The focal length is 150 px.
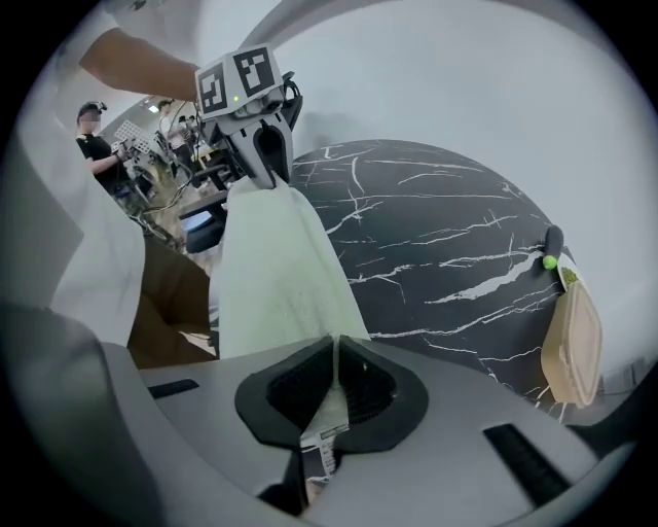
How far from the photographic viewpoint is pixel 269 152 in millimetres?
212

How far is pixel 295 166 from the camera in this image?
35.1 cm

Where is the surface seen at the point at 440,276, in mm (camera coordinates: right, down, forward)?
(119, 17, 155)

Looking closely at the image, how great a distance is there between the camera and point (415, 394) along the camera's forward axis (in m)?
0.04

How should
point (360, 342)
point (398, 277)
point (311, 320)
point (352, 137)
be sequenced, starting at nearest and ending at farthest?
point (360, 342), point (311, 320), point (398, 277), point (352, 137)

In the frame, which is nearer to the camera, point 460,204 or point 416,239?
point 416,239

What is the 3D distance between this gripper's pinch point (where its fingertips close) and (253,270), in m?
0.10

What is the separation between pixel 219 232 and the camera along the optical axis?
25.28 inches

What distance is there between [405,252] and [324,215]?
127 millimetres

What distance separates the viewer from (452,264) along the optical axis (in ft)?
0.53

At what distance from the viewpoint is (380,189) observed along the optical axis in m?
0.26

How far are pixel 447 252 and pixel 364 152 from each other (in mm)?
360

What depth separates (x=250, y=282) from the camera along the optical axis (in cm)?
13.9

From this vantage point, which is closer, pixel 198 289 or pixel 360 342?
pixel 360 342

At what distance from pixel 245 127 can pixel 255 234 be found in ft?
0.48

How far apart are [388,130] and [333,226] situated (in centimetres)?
70.4

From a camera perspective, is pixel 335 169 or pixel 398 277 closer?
pixel 398 277

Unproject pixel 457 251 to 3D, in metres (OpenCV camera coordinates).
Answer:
(0.159, -0.012, 0.171)

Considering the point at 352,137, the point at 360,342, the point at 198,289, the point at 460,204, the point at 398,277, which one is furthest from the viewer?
the point at 352,137

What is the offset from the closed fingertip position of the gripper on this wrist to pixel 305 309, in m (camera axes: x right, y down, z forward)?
(-0.018, -0.011, 0.022)

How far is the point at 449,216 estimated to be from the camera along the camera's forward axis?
0.688ft

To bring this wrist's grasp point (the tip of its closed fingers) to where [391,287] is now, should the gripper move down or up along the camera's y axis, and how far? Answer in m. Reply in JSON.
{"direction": "up", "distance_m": 0.025}

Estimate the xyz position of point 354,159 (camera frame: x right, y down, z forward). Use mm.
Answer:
(49, -260, 351)

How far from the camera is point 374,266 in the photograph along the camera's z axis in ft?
0.56

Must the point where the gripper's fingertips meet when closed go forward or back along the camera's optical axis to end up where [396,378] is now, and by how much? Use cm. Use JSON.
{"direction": "back", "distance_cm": 5.1}

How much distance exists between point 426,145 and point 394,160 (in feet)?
0.80

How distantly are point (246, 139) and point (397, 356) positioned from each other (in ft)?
0.89
